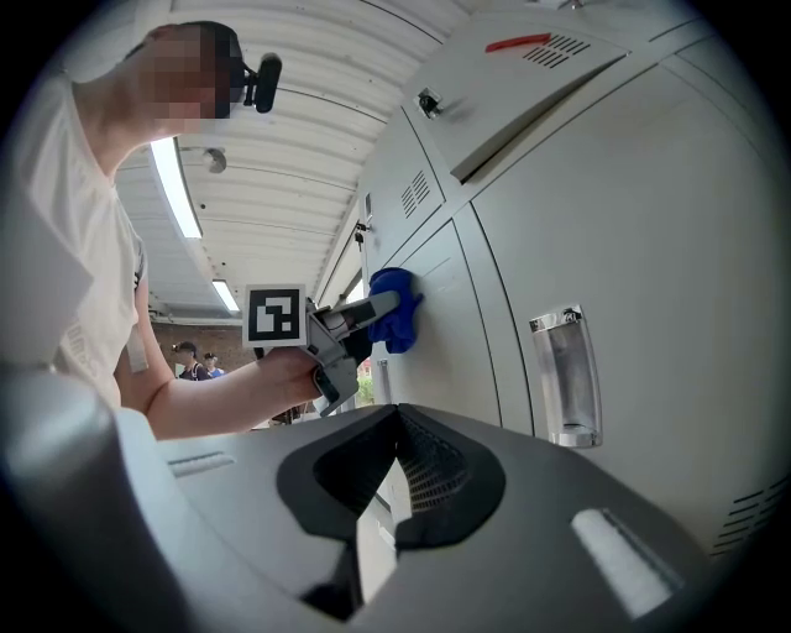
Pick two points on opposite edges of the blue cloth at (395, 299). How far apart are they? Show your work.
Actual size ≈ 12.2 cm
Endpoints: (394, 353), (397, 269)
Apparent size = √((397 − 394)² + (353 − 269)²) = 84 px
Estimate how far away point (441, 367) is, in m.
0.222
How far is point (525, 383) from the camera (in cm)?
13.5
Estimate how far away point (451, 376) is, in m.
0.208
